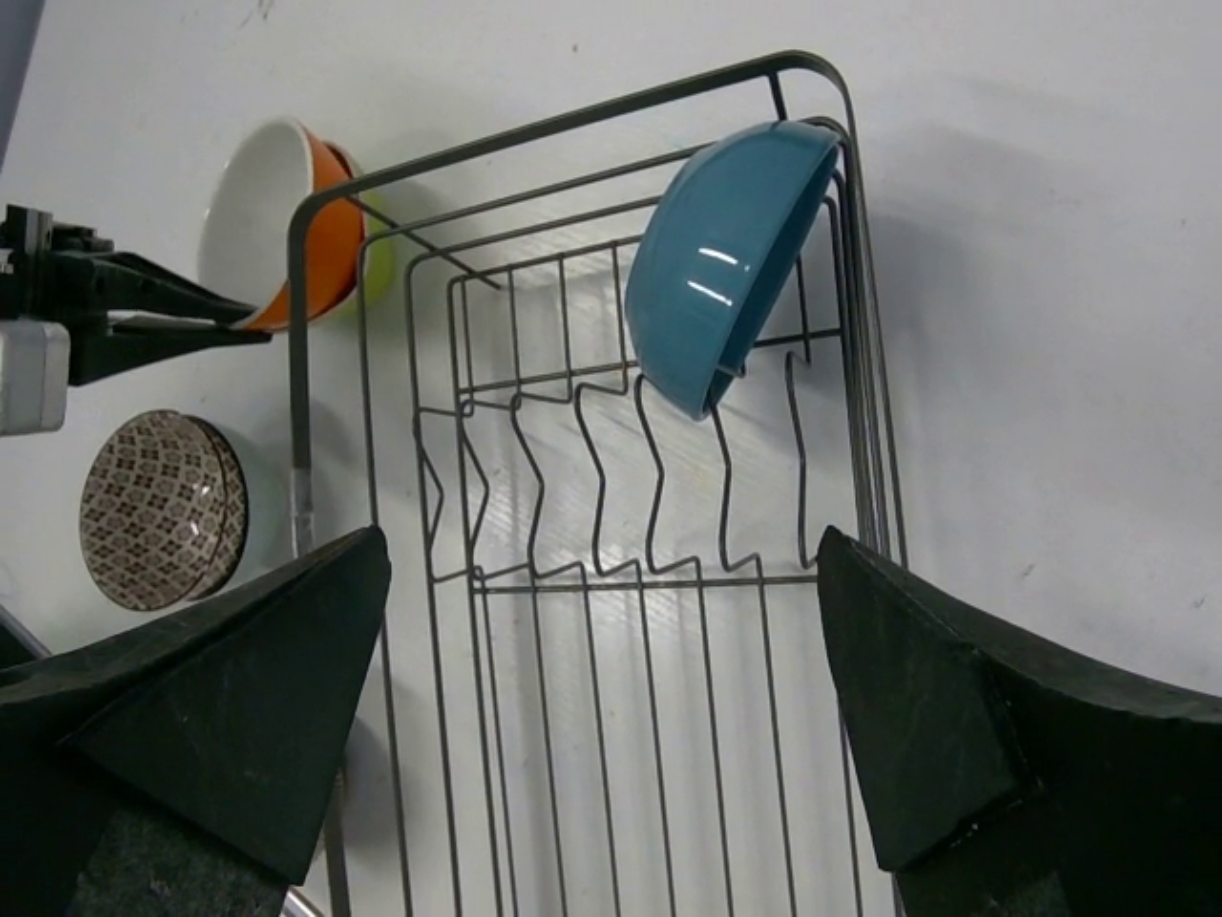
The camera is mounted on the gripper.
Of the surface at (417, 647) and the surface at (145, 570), the surface at (145, 570) is higher.
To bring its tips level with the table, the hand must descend 230 mm.
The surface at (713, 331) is 131 mm above the table.
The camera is 365 mm above the table.
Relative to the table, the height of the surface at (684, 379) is 117 mm.
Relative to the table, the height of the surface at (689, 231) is 132 mm.
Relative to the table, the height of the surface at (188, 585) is 76 mm.
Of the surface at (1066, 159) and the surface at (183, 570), the surface at (183, 570) is higher.
